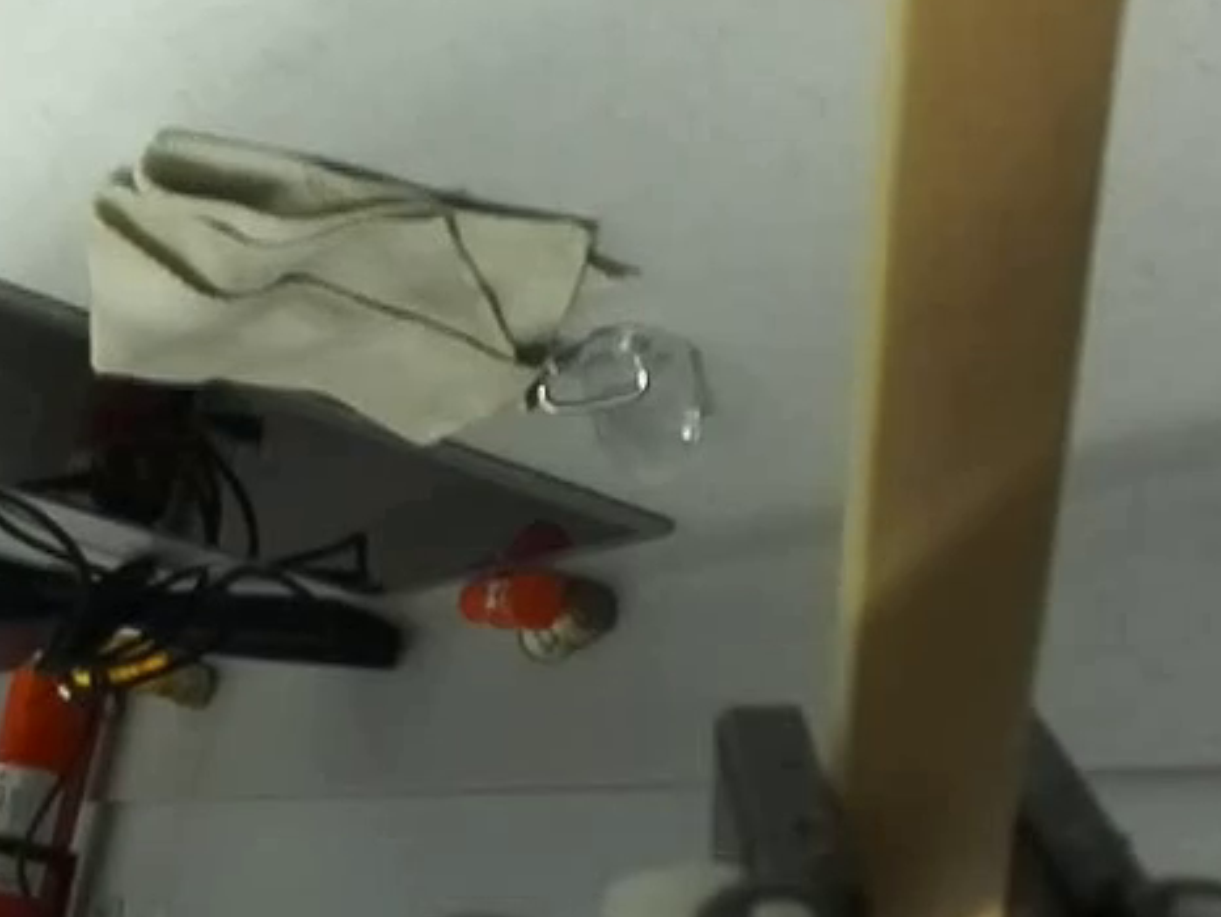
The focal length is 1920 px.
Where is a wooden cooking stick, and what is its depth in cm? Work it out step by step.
Pixel: (981, 381)
Edges: (864, 344), (1075, 367)
Size in pixels = sqrt((1075 - 864)^2 + (367 - 344)^2) = 212 px
True size ≈ 1.5 cm
Depth = focal length * true size / size in pixels = 1920 * 1.5 / 212 = 13.6 cm
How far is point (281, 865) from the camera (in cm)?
127.5
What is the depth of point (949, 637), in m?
0.140
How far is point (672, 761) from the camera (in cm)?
88.1
